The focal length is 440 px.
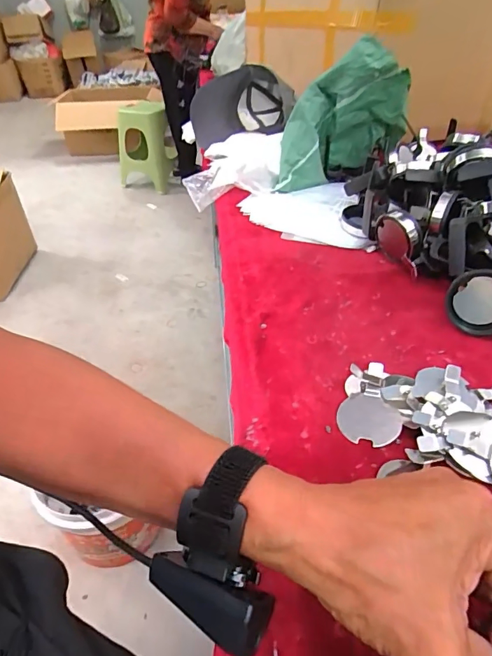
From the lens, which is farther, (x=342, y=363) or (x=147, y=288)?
(x=147, y=288)

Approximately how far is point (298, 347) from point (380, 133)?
538mm

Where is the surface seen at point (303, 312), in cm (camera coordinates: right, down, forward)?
(6.6, -1.8, 50.7)

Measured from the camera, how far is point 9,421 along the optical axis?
0.802 ft

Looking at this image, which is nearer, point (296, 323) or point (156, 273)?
point (296, 323)

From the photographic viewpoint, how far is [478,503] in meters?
0.209

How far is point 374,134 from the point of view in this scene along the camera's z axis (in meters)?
0.797

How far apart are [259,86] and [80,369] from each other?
0.924 meters

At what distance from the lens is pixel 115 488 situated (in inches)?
9.43

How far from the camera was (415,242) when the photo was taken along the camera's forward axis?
0.560 metres

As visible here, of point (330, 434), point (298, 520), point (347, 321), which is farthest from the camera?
point (347, 321)

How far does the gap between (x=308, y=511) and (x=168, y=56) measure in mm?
2227

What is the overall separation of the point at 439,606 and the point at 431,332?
0.345m

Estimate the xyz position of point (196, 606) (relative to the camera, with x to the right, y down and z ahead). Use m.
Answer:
(-0.027, 0.149, 0.238)

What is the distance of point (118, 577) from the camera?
93.1cm

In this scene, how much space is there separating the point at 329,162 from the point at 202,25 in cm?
158.7

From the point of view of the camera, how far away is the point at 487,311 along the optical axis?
0.476m

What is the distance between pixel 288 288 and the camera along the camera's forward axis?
1.760 feet

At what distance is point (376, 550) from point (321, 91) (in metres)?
0.717

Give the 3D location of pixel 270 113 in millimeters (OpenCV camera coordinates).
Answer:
(60, -516, 1037)

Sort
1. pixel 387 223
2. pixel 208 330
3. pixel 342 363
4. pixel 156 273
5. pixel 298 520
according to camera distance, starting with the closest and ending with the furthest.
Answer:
pixel 298 520 → pixel 342 363 → pixel 387 223 → pixel 208 330 → pixel 156 273

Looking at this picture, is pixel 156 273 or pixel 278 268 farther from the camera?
pixel 156 273

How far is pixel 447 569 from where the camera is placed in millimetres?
194
